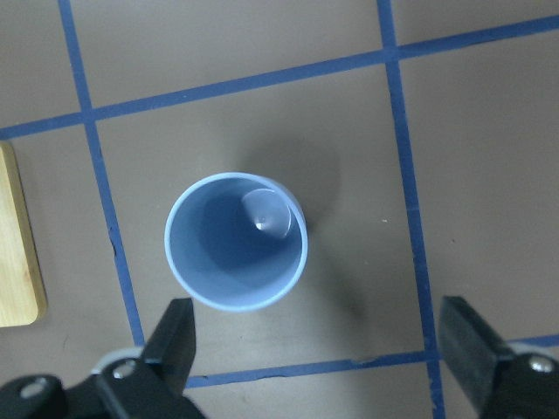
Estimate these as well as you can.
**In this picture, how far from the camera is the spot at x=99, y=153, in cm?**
32.1 cm

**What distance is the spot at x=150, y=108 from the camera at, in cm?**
31.9 cm

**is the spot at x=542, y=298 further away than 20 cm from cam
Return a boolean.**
true

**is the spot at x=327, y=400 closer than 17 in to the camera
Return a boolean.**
true

